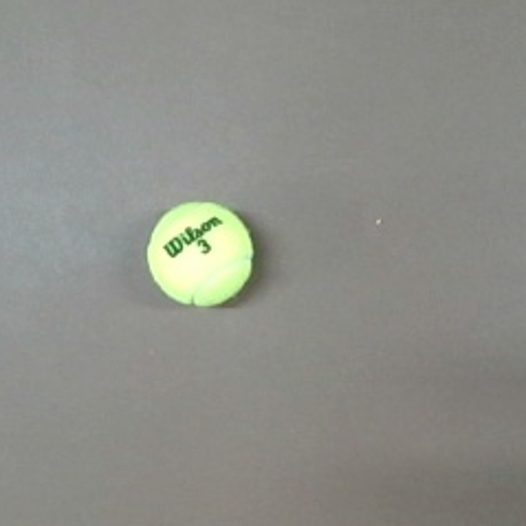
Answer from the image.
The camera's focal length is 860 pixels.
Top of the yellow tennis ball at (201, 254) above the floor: 6.2 cm
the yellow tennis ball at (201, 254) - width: 6.6 cm
